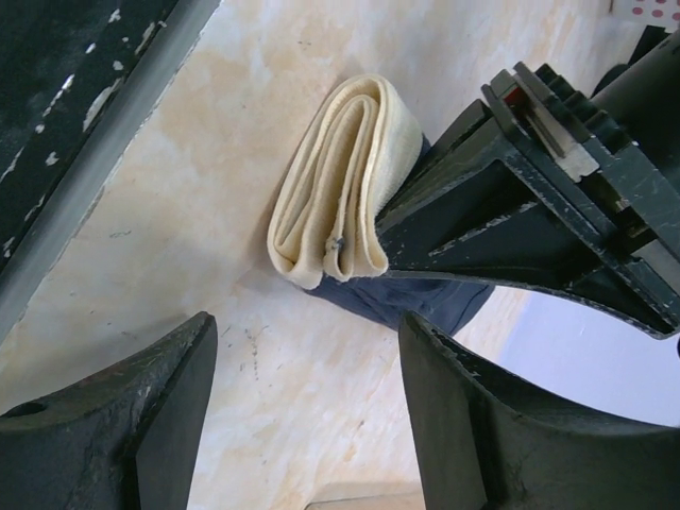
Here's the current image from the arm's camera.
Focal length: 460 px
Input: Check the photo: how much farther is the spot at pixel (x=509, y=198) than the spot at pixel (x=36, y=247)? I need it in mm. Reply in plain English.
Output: The gap is 53 mm.
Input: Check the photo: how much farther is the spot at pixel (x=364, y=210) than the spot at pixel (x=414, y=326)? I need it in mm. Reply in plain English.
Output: The gap is 22 mm.
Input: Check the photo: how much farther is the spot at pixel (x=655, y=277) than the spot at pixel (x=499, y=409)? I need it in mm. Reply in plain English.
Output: The gap is 67 mm.
